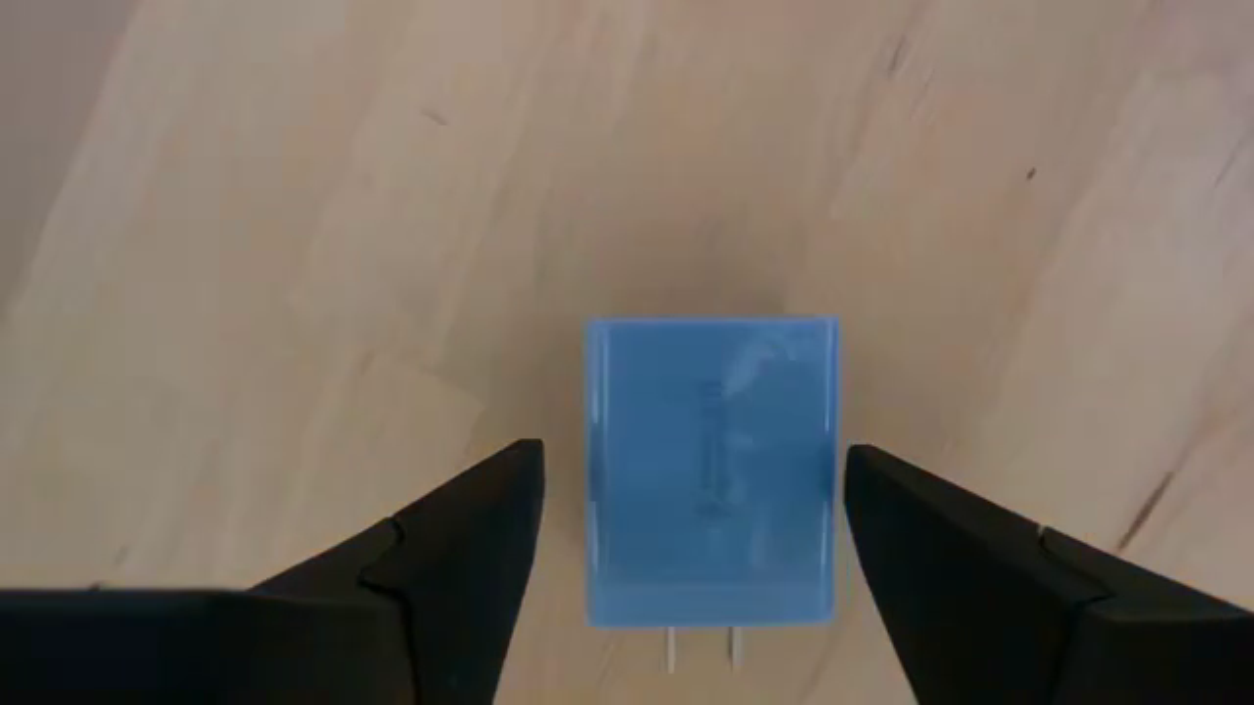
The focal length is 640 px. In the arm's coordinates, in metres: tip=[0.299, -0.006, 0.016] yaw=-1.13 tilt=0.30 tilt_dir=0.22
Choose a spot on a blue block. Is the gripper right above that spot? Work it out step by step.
Blue block: pixel (716, 470)
Where the gripper would land: (691, 469)
Offset right in the image ~ 0.004 m
Offset up in the image ~ 0.001 m
Image right, in the arm's axes = (cos(yaw), sin(yaw)) = (cos(-1.13), sin(-1.13)) = (0.427, -0.904)
Image up, in the arm's axes = (-sin(yaw), cos(yaw)) = (0.904, 0.427)
Move = offset right * image right + offset up * image up = 0.004 * (0.427, -0.904) + 0.001 * (0.904, 0.427) = (0.003, -0.003) m
Target = tip + move = (0.299, -0.006) + (0.003, -0.003) = (0.302, -0.009) m
Distance to move = sqrt(0.003**2 + (-0.003)**2) = 0.004 m
Lined up (within 0.02 m)? 0.004 < 0.02, so yes
